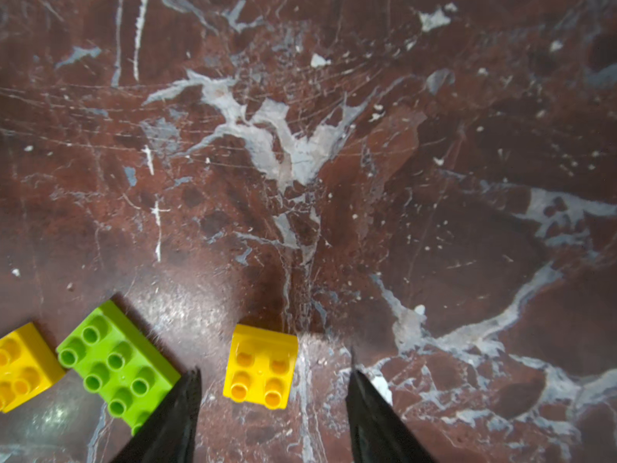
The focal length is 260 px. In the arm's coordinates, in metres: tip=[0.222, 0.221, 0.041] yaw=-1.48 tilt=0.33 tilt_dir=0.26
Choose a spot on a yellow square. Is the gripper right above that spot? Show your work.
Yellow square: pixel (262, 357)
Where the gripper would land: (277, 336)
Gap right in the image ≈ -0.007 m
Gap up in the image ≈ -0.007 m
Image right, in the arm's axes = (cos(yaw), sin(yaw)) = (cos(-1.48), sin(-1.48)) = (0.091, -0.996)
Image up, in the arm's axes = (-sin(yaw), cos(yaw)) = (0.996, 0.091)
Move = gap right × image right + gap up × image up = -0.007 × (0.091, -0.996) + (-0.007) × (0.996, 0.091) = (-0.008, 0.006) m
Goal = tip + move = (0.222, 0.221) + (-0.008, 0.006) = (0.214, 0.227) m
Distance to move = √((-0.008)² + 0.006²) = 0.010 m
Lined up (within 0.02 m)? 0.010 < 0.02, so yes
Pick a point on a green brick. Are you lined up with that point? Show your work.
Green brick: pixel (106, 349)
Where the gripper would land: (277, 336)
Gap right in the image ≈ -0.084 m
Gap up in the image ≈ -0.007 m
Image right, in the arm's axes = (cos(yaw), sin(yaw)) = (cos(-1.48), sin(-1.48)) = (0.091, -0.996)
Image up, in the arm's axes = (-sin(yaw), cos(yaw)) = (0.996, 0.091)
Move = gap right × image right + gap up × image up = -0.084 × (0.091, -0.996) + (-0.007) × (0.996, 0.091) = (-0.015, 0.083) m
Goal = tip + move = (0.222, 0.221) + (-0.015, 0.083) = (0.207, 0.304) m
Distance to move = √((-0.015)² + 0.083²) = 0.084 m
Lined up (within 0.02 m)? 0.084 ≥ 0.02, so no
